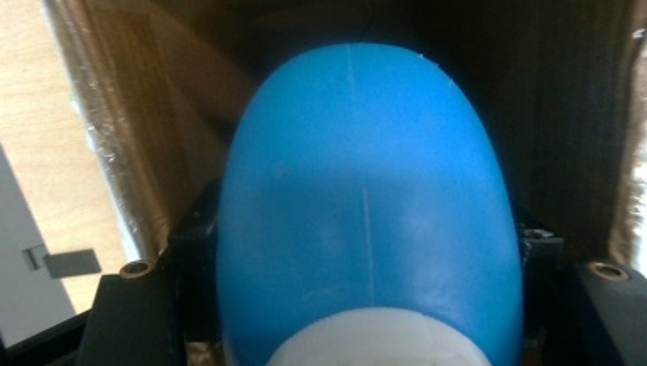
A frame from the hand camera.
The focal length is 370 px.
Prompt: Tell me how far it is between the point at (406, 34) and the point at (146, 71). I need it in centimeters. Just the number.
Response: 16.9

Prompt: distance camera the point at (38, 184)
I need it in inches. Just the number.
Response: 10.6

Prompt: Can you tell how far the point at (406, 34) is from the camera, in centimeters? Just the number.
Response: 21.3

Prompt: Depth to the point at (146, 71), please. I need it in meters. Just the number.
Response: 0.082

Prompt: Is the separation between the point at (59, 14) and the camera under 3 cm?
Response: No

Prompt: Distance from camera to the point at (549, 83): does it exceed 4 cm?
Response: Yes

